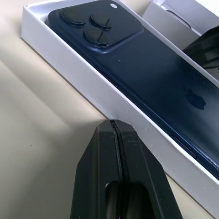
<question>The spot at (x=168, y=18) or the spot at (x=122, y=84): which one is farther away from the camera?</question>
<answer>Of the pair the spot at (x=168, y=18) and the spot at (x=122, y=84), the one farther out is the spot at (x=168, y=18).</answer>
<question>Looking at this photo, what's the depth of the shallow white box at (x=85, y=77), in mm?</question>
<answer>The shallow white box at (x=85, y=77) sits 99 mm from the camera.</answer>
<question>Find the distance between the spot at (x=202, y=191) and the shallow white box at (x=85, y=77). (in mm)</question>
<answer>Between the spot at (x=202, y=191) and the shallow white box at (x=85, y=77), the distance is 84 mm.</answer>
<question>Camera distance of the spot at (x=27, y=9), in mm?</question>
<answer>The distance from the camera to the spot at (x=27, y=9) is 99 mm.</answer>
<question>Please report the distance between the lens and the spot at (x=207, y=105). (in mm)</question>
<answer>From where the picture was taken, the spot at (x=207, y=105) is about 121 mm away.</answer>
<question>The spot at (x=202, y=191) or the spot at (x=128, y=153): which one is nearer the camera?</question>
<answer>Of the spot at (x=202, y=191) and the spot at (x=128, y=153), the camera is closer to the spot at (x=128, y=153).</answer>
<question>From this vantage point, how far off is the spot at (x=32, y=113), in mm?</question>
<answer>Judging by eye, the spot at (x=32, y=113) is 92 mm from the camera.</answer>
